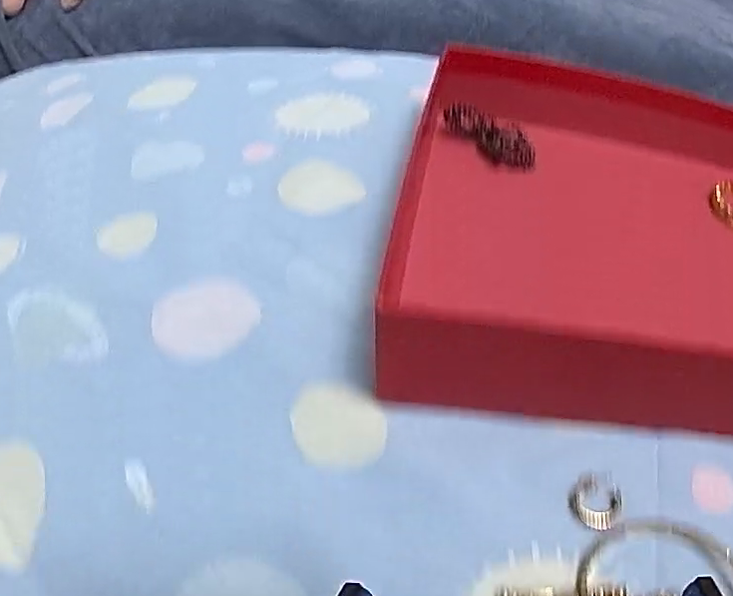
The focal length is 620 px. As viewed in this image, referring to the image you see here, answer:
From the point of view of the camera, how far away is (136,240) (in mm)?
296

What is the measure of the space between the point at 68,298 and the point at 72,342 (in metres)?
0.031

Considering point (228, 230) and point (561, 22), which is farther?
point (561, 22)

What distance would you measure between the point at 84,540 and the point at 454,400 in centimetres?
13.9

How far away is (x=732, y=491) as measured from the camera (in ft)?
0.614

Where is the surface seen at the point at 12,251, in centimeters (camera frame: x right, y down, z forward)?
(-19.7, -3.6, 29.9)

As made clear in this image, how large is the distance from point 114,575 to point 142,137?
0.950 feet

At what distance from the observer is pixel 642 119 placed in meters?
0.360

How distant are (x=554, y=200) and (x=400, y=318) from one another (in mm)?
171

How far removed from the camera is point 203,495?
0.635 ft

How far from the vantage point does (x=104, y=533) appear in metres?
0.183

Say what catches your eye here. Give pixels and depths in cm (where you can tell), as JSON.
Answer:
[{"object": "red tray", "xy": [652, 396], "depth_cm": 19.3}, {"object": "dark bead string", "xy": [491, 137]}]

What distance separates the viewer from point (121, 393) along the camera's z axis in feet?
0.740

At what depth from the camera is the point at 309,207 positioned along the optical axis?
31.1 cm

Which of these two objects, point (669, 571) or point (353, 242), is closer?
point (669, 571)

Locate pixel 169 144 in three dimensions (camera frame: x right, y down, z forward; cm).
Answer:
(-12.8, -10.0, 36.9)

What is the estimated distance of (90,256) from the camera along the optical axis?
29.0cm

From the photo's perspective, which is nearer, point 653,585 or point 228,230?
point 653,585
